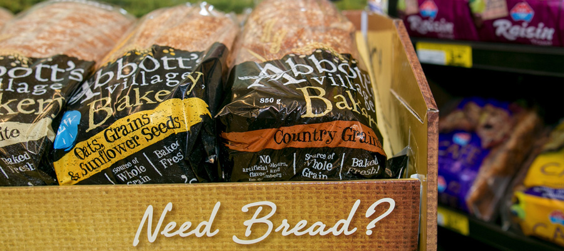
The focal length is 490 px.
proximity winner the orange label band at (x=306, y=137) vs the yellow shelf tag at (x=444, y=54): the orange label band
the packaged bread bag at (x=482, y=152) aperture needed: 4.6 inches
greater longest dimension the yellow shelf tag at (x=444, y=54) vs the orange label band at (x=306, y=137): the orange label band
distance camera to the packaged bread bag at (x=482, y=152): 25.8 inches
